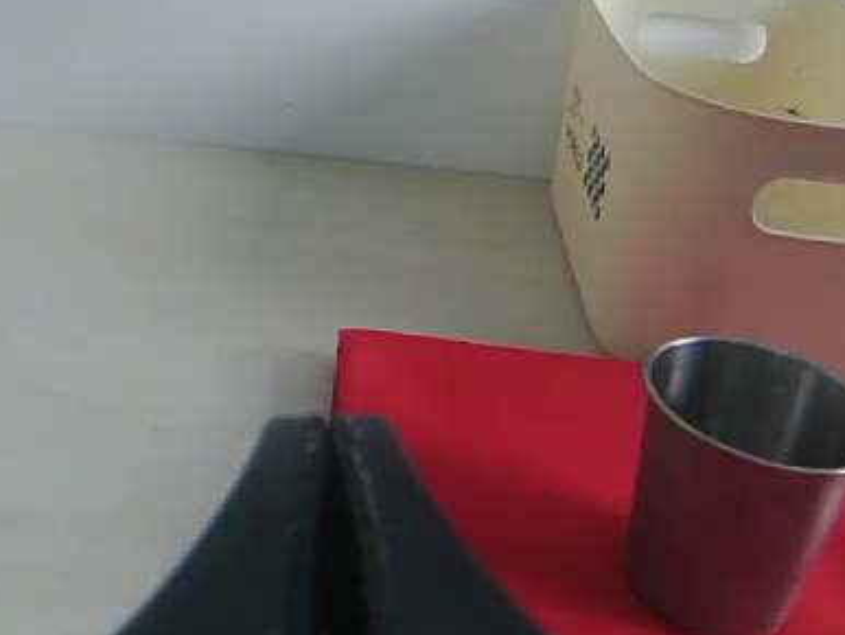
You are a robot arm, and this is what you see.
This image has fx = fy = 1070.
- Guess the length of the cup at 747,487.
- It's about 3.9 inches long.
